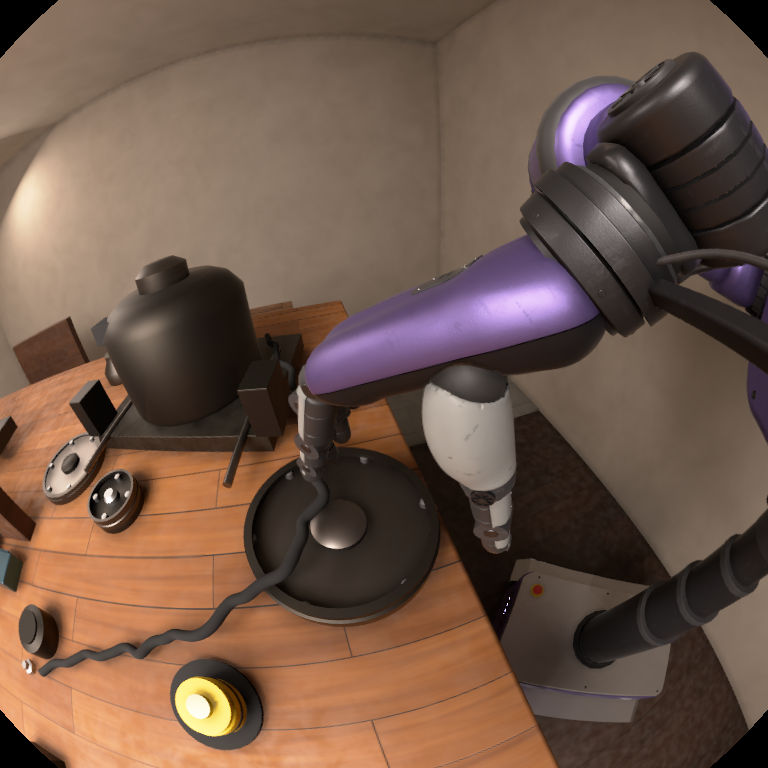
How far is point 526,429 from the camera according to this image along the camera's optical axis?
65.90 inches

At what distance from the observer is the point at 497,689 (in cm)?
23.2

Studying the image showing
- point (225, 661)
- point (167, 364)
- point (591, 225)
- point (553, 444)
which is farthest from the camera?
point (553, 444)

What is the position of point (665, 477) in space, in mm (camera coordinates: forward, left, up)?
(887, -1248, -415)

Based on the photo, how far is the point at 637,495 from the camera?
1048 mm

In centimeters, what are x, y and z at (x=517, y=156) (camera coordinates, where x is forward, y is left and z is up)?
(134.1, -80.3, 136.8)

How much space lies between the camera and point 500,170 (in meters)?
1.534

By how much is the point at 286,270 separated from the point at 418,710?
9.058ft

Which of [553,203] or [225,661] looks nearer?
[553,203]

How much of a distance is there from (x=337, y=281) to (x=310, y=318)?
1.620 meters

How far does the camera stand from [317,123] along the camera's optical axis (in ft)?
5.744

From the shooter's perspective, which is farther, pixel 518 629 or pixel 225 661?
pixel 518 629

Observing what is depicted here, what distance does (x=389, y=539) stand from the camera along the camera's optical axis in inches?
16.18

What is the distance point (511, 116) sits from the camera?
1.219 metres

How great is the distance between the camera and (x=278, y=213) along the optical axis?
2.121 metres

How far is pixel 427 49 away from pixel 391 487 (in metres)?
3.264

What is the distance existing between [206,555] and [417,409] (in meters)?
1.544

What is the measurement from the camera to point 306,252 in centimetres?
238.6

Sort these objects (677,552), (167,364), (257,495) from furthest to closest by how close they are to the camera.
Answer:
(677,552), (167,364), (257,495)

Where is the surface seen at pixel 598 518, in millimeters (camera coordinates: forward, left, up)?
(1133, -1058, -664)

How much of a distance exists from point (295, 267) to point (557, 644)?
9.491ft

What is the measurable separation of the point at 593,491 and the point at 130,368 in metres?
1.909
